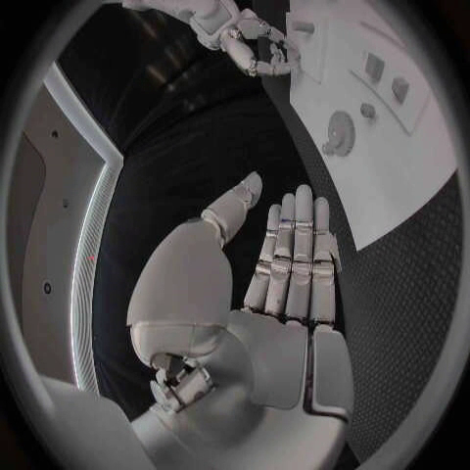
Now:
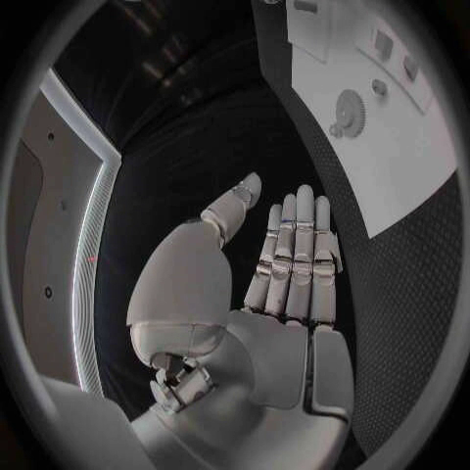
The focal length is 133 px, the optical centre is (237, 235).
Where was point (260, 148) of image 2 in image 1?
[260, 156]
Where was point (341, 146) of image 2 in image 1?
[332, 164]
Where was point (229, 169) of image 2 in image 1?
[229, 176]
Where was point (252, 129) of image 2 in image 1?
[252, 137]
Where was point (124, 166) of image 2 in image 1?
[126, 168]
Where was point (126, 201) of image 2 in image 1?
[128, 202]
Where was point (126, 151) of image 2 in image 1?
[128, 153]
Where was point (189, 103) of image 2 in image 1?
[192, 108]
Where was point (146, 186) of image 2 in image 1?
[147, 189]
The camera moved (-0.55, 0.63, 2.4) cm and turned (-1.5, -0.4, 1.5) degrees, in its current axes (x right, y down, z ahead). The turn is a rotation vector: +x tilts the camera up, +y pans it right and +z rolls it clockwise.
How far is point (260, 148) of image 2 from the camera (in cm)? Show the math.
Same point in image 1: (260, 156)
Lens distortion: too large to triangulate
Depth by eye: about 78.3 cm
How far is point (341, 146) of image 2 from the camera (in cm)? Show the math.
Same point in image 1: (332, 164)
Lens distortion: too large to triangulate
Depth by eye: about 17.7 cm
